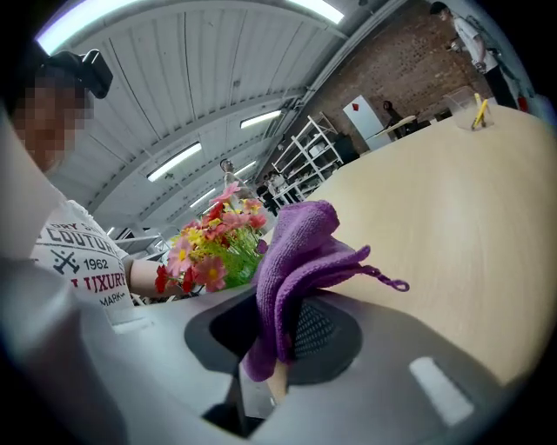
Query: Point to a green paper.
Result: Not in frame
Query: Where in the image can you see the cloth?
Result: (300, 256)
